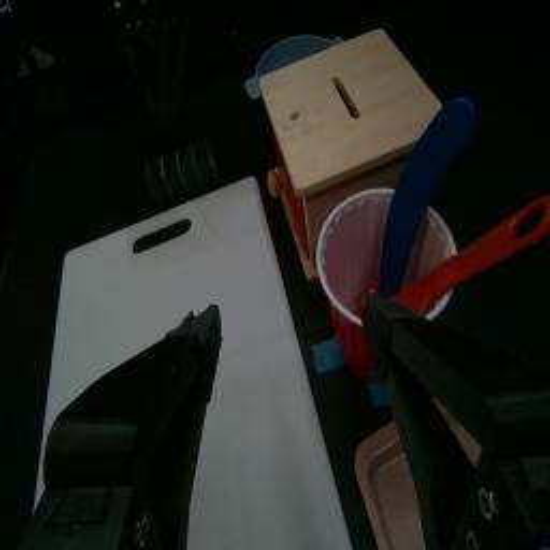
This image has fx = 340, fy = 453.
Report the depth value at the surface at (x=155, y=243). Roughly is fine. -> Somewhere near 46 centimeters.
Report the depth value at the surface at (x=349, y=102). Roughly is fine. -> Somewhere near 35 centimeters.
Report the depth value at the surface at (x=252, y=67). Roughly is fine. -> Somewhere near 65 centimeters.
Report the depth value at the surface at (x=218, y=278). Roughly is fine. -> Somewhere near 42 centimeters.
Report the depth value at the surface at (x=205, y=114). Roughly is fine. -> Somewhere near 60 centimeters.
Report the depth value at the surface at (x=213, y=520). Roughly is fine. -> Somewhere near 29 centimeters.
